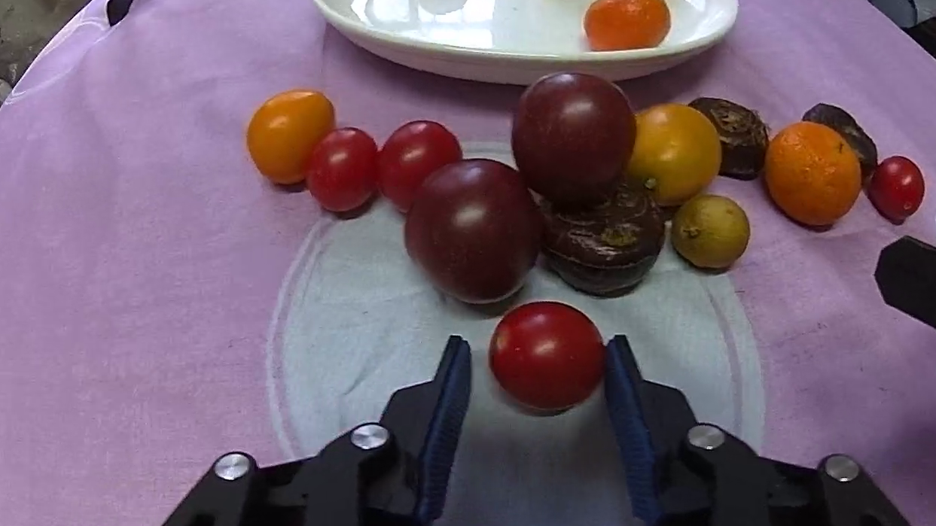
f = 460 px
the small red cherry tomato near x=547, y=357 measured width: 29 mm
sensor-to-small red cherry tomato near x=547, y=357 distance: 108 mm
